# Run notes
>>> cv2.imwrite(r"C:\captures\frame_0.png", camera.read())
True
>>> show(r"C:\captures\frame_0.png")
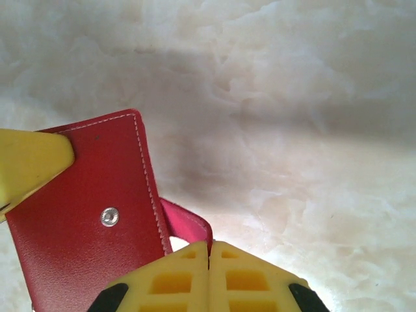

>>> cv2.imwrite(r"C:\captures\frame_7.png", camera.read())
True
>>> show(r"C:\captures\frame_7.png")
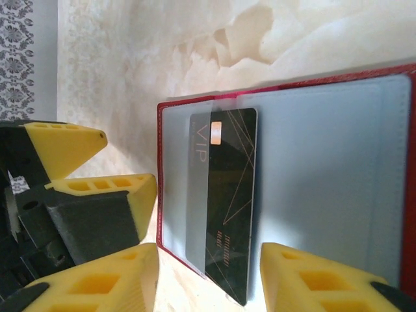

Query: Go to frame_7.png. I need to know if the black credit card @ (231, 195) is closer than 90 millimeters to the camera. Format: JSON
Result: {"answer": false}
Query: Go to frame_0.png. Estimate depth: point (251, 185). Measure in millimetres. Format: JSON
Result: {"answer_mm": 181}
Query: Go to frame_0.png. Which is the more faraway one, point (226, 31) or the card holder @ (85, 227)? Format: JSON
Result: {"answer": "point (226, 31)"}
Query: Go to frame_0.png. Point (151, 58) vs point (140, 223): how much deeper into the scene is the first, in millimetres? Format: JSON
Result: {"answer_mm": 74}
